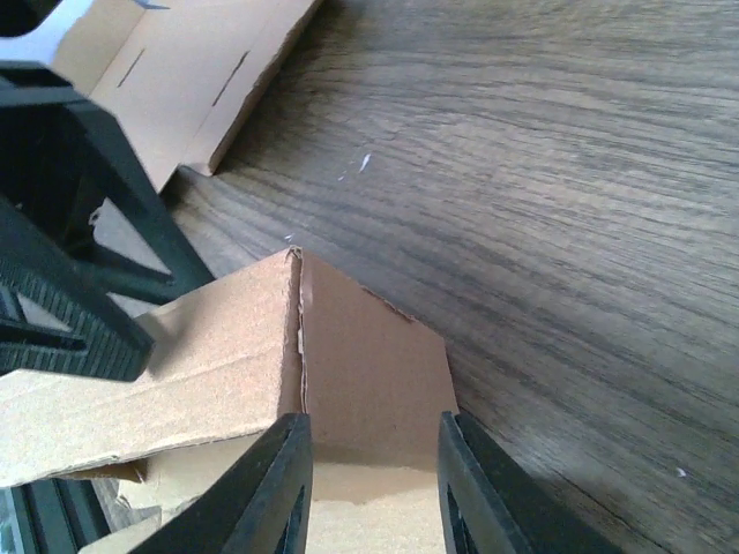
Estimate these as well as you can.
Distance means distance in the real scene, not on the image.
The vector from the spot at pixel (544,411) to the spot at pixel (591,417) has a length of 0.016 m.
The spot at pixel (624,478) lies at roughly 0.141 m from the camera.
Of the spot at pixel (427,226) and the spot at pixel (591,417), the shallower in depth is the spot at pixel (591,417).
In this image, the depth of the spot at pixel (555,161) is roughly 0.196 m.
